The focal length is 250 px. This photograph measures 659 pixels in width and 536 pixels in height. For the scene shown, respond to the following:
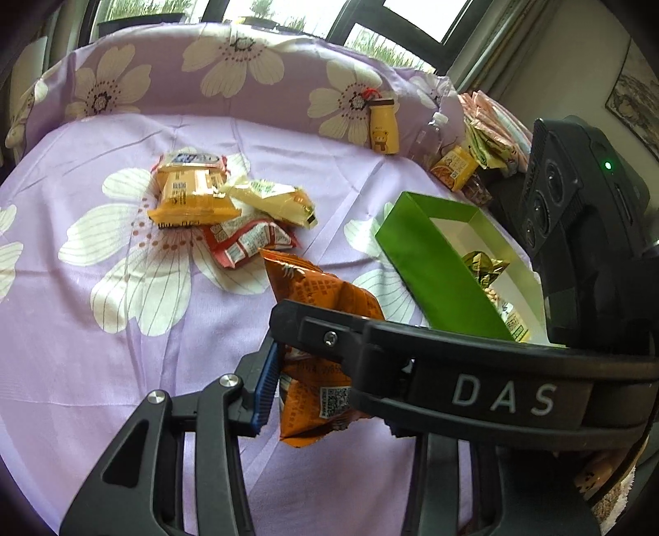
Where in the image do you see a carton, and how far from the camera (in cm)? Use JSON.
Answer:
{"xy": [453, 169], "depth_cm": 57.8}

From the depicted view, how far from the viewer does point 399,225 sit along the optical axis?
10.50 inches

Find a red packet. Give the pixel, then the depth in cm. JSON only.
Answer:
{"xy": [247, 239], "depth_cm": 20.1}

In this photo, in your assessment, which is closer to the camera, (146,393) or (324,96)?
(146,393)

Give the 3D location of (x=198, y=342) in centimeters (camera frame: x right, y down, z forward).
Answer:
(-9.1, 4.9, 15.2)

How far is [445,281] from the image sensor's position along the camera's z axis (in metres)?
0.223

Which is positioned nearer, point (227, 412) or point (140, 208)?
point (227, 412)

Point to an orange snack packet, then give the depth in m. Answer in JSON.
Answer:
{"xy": [329, 293], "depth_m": 0.114}

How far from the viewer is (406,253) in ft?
0.863

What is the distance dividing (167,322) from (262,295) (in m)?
0.079

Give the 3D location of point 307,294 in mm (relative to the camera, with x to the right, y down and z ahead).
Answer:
(-10, 11, 111)

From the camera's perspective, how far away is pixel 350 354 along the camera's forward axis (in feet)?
0.236

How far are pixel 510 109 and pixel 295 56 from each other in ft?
4.251

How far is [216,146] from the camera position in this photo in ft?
1.003

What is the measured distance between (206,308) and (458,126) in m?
0.734

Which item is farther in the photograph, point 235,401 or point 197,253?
point 197,253

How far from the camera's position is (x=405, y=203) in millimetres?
255

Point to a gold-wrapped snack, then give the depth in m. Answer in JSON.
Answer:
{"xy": [480, 266], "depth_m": 0.287}

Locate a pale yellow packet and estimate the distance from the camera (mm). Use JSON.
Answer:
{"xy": [272, 198], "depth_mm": 221}

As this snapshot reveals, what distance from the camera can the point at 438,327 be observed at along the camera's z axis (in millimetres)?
233

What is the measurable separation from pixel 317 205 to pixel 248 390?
260mm

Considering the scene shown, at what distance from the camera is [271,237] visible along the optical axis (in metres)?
0.215

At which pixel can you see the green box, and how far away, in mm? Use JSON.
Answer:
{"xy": [428, 268], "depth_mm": 238}
